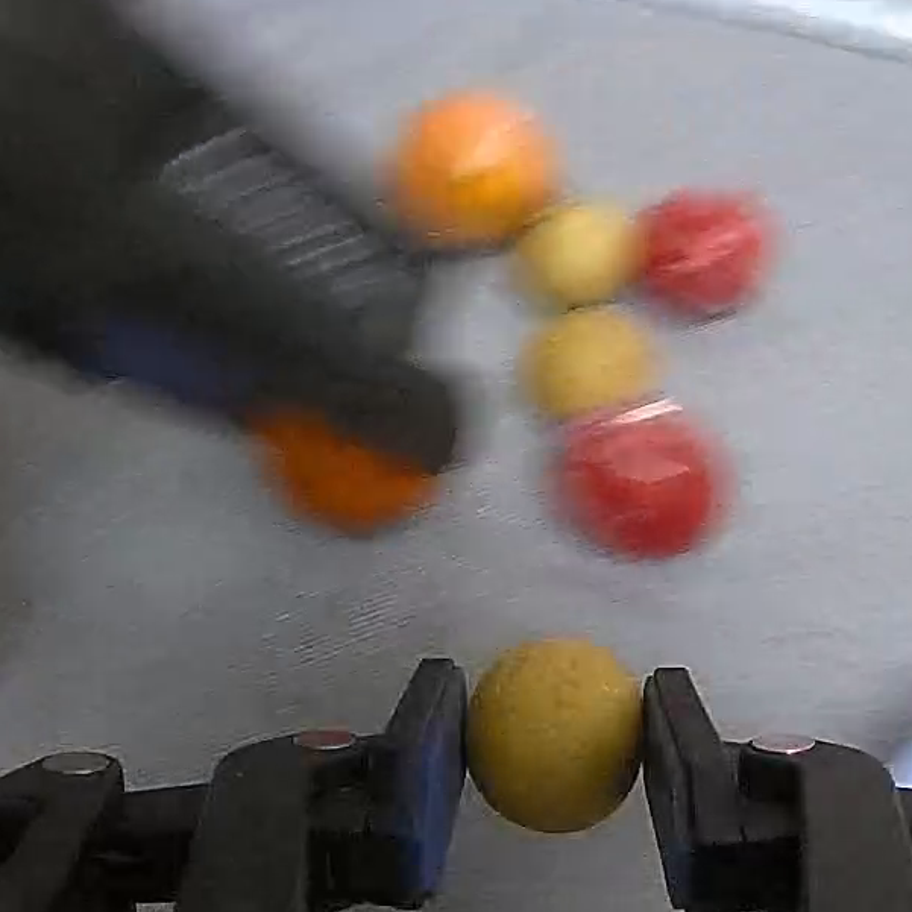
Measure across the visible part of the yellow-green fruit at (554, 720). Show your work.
Physical size ≈ 2.4 cm
Edge pixels: (554, 639), (554, 833)
Size in pixels = 833 - 639 = 194 px
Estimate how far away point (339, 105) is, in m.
0.338
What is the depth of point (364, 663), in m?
0.227
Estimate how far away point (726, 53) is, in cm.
34.6
